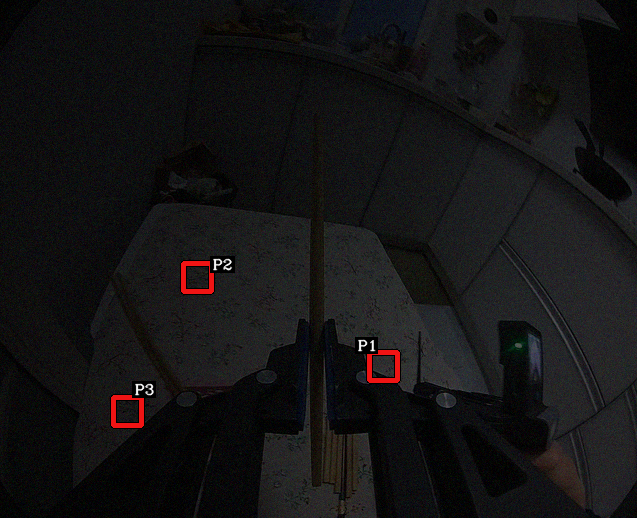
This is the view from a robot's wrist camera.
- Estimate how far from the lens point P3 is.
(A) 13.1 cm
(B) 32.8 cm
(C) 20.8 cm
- C
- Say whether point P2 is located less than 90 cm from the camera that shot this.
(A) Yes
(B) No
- A
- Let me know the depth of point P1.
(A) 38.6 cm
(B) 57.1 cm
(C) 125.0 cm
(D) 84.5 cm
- A
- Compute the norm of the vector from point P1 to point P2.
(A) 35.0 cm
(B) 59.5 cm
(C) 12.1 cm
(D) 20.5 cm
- A
